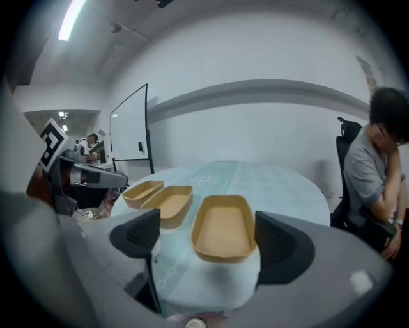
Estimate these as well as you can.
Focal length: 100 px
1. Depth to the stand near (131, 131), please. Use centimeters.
105.8 cm, roughly.
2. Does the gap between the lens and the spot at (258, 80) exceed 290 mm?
yes
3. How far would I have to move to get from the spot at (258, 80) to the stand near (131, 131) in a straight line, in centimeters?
roughly 153.4 cm
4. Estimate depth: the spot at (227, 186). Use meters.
Somewhere near 0.417 m.
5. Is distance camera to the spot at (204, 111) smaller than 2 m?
yes
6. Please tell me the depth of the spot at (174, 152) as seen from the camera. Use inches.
The depth is 49.4 in.
